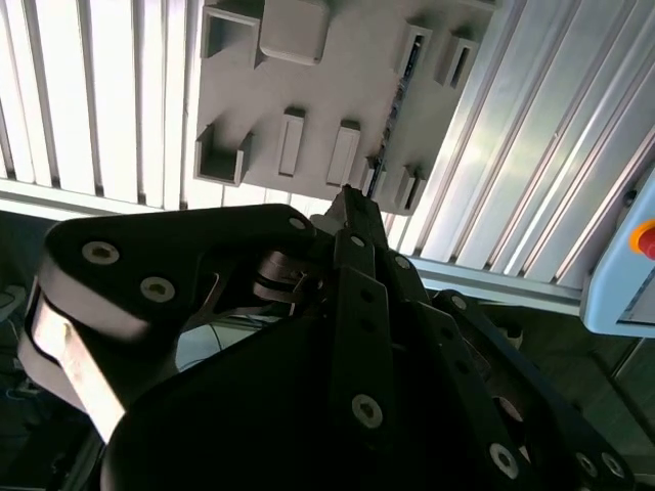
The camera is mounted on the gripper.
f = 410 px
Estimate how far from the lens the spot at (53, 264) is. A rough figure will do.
About 7 centimetres
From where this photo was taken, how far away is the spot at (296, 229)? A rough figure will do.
About 11 centimetres
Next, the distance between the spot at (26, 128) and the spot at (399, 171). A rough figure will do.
About 33 centimetres
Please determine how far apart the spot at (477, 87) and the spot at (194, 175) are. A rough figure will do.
About 24 centimetres
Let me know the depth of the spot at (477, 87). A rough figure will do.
About 33 centimetres
